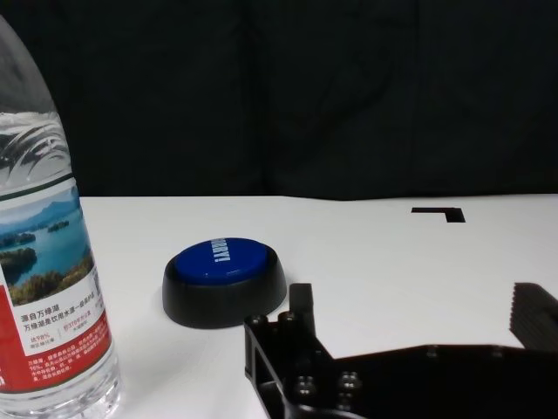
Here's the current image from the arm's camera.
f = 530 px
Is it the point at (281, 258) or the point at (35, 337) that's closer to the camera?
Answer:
the point at (35, 337)
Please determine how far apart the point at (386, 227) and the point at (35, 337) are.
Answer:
33.0 centimeters
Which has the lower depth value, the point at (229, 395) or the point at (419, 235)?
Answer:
the point at (229, 395)
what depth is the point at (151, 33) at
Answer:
54.9 centimeters
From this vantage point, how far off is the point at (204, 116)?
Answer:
58.8 centimeters
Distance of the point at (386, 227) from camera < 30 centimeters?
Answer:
no
